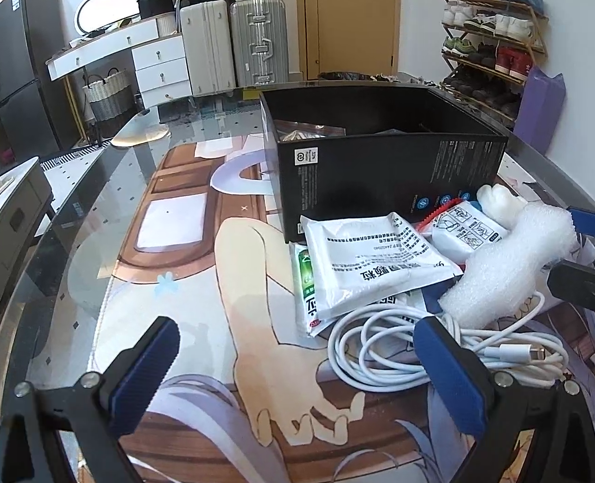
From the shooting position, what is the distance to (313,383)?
0.12m

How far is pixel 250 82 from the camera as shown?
1657 millimetres

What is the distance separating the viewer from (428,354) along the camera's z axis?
95mm

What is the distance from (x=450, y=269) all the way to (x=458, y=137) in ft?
0.29

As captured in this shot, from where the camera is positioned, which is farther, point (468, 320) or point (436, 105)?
point (436, 105)

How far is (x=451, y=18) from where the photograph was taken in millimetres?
1121

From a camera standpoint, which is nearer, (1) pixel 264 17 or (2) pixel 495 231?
(2) pixel 495 231

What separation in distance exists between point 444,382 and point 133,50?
2.06m

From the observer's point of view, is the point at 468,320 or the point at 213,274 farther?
the point at 213,274

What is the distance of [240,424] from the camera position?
11.0 centimetres

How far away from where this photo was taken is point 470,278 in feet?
0.41

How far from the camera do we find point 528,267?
0.11 m

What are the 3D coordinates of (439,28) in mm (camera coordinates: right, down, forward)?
(1120, -1671, 1555)

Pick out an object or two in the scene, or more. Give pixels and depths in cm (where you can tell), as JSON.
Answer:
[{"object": "table mat", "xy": [215, 299], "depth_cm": 16.1}, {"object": "green-and-white packet", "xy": [306, 285], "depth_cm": 15.8}, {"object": "white foil packet", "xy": [373, 262], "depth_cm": 15.0}, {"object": "coiled cable", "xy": [389, 379]}]

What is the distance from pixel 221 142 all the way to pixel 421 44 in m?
2.47

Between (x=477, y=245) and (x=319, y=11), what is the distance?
2492 millimetres

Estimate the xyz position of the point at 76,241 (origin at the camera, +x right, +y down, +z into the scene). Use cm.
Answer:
(-20.0, 0.1, 20.2)

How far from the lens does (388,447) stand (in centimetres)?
9.9
